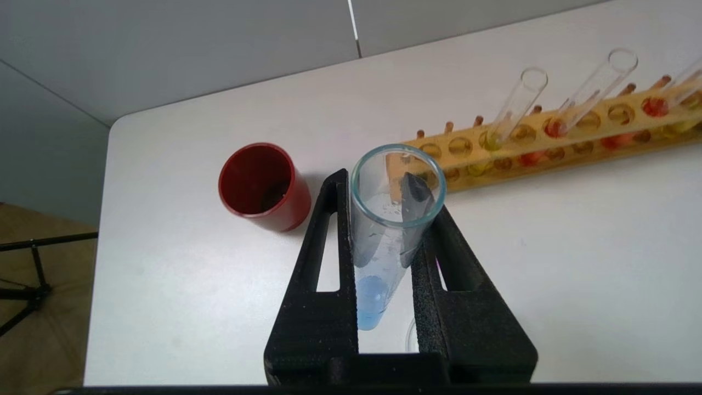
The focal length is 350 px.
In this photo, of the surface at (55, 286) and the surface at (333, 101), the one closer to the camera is the surface at (333, 101).
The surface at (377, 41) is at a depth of 475 mm.
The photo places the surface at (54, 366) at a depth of 1240 mm.
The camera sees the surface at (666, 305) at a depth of 344 mm.
